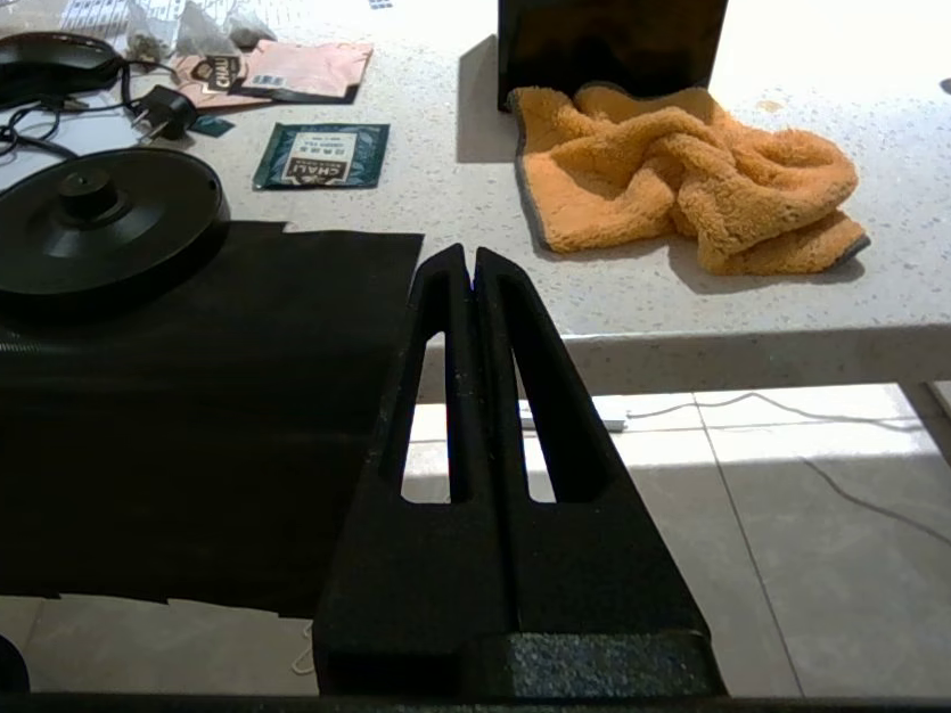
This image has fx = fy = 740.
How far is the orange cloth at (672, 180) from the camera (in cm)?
36.1
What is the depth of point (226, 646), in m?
1.106
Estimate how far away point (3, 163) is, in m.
0.471
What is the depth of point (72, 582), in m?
0.434
